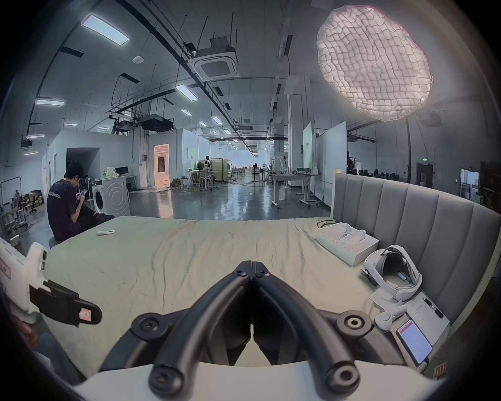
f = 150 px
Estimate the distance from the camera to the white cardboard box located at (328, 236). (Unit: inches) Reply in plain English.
Estimated at 26 inches.

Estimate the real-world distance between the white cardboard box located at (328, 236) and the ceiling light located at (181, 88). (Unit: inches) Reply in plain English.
Somewhere around 202 inches.

